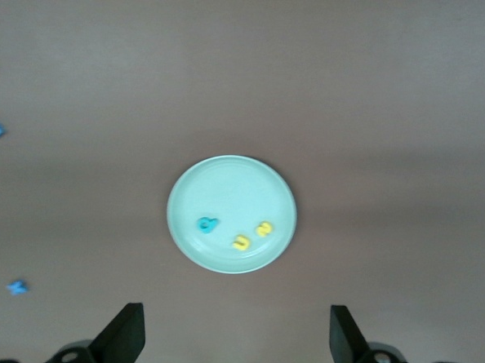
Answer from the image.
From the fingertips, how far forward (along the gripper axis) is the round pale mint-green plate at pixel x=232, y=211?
About 35.1 cm.
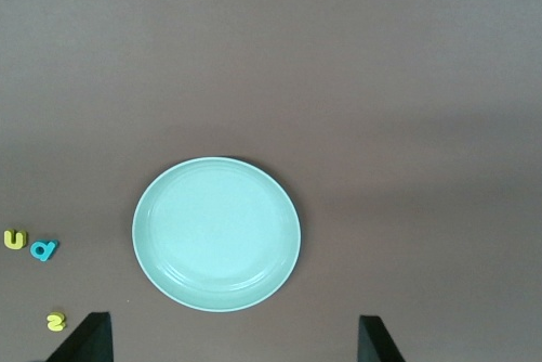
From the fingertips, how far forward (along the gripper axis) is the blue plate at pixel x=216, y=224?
About 34.5 cm.
